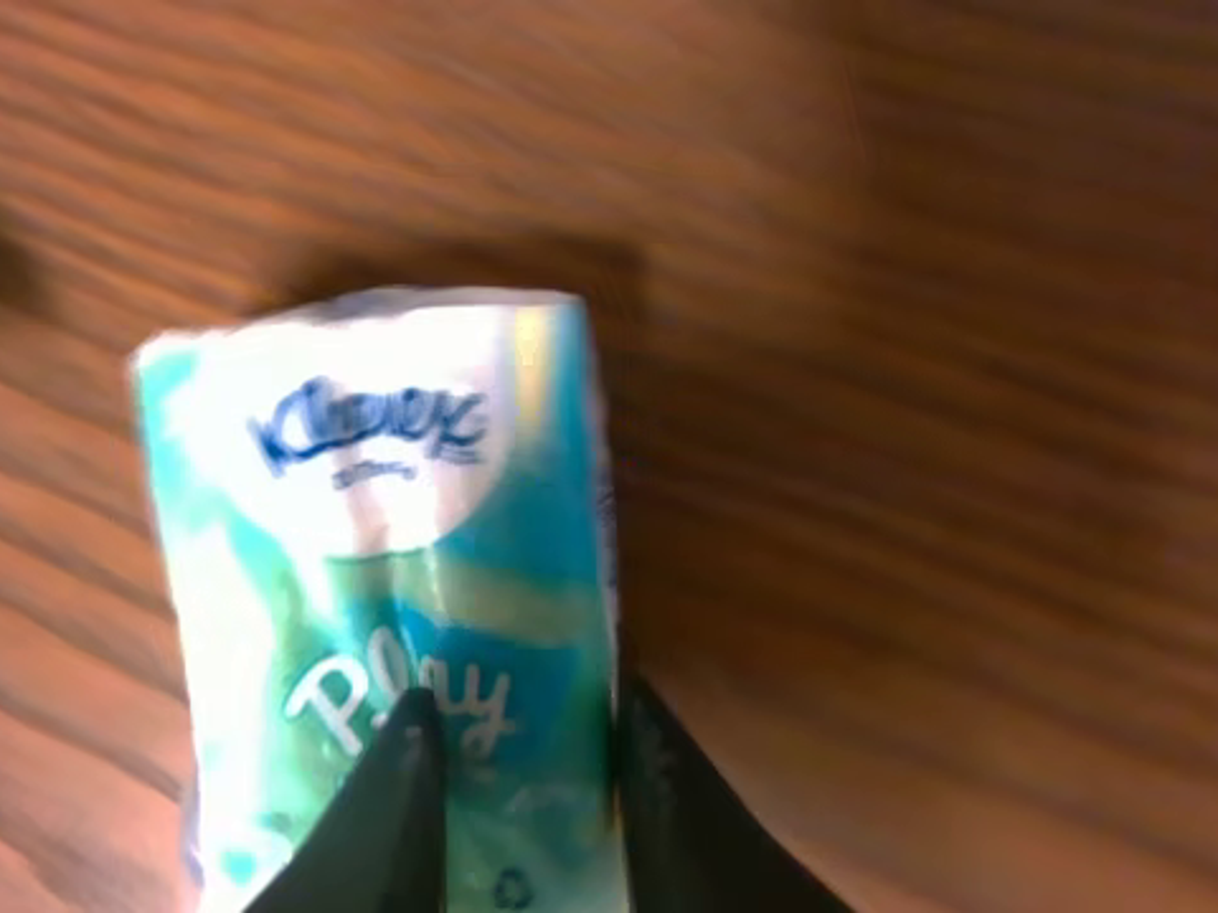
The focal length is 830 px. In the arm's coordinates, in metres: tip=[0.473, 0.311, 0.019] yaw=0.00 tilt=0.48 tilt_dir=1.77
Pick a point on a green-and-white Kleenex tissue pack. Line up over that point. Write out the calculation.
Green-and-white Kleenex tissue pack: at (376, 483)
Going straight down, the gripper lands at: (506, 755)
Offset right in the picture ~ -0.014 m
Offset up in the picture ~ 0.032 m
Picture right, in the arm's axes = (cos(yaw), sin(yaw)) = (cos(0.00), sin(0.00)) = (1.000, 0.000)
Picture up, in the arm's axes = (-sin(yaw), cos(yaw)) = (0.000, 1.000)
Move = offset right * picture right + offset up * picture up = -0.014 * (1.000, 0.000) + 0.032 * (0.000, 1.000) = (-0.014, 0.032) m
Goal = tip + move = (0.473, 0.311) + (-0.014, 0.032) = (0.459, 0.343) m
Distance to move = sqrt((-0.014)**2 + 0.032**2) = 0.035 m
Already lined up (within 0.02 m)? 0.035 >= 0.02, so no
